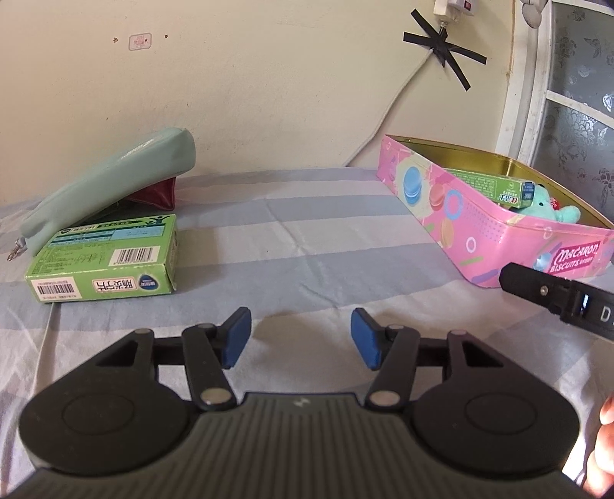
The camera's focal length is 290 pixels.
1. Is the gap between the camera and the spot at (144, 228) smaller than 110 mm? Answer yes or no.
No
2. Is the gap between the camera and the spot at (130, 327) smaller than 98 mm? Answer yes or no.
No
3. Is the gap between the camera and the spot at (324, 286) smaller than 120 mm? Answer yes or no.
No
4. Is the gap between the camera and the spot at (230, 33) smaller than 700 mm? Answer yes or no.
Yes
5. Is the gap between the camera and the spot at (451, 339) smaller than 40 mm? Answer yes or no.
No
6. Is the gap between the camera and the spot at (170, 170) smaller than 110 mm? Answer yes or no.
No
